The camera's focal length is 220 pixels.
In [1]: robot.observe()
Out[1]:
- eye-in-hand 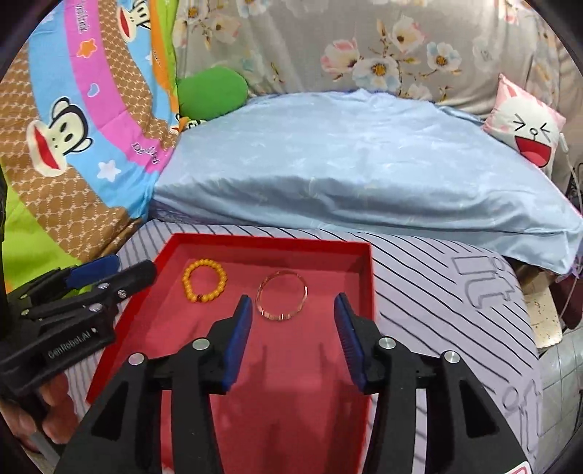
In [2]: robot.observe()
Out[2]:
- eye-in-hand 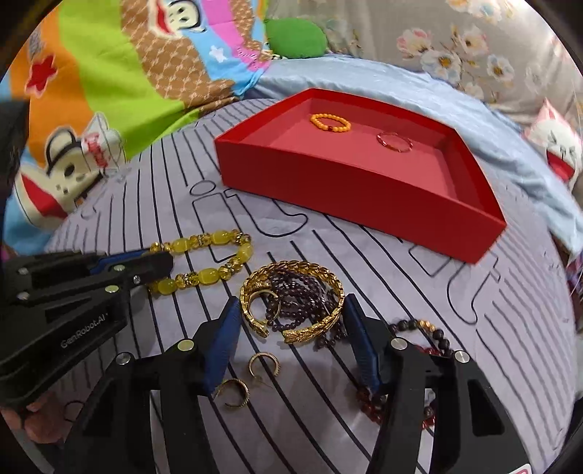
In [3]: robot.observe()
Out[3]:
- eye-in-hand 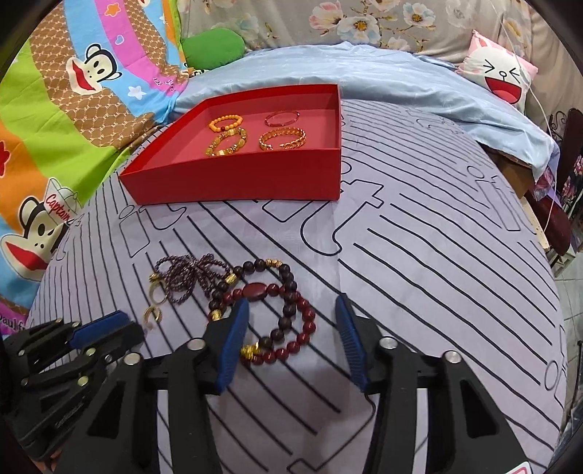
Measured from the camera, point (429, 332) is 11.4 centimeters away.
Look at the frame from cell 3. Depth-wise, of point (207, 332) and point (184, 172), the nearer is point (207, 332).
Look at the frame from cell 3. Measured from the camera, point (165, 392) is 10.9 centimeters away.
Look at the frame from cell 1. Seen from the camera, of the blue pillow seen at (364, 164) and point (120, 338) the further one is the blue pillow seen at (364, 164).
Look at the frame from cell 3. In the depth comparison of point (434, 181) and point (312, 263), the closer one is point (312, 263).
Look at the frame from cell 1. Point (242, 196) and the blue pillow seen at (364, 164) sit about 22.7 centimeters from each other.
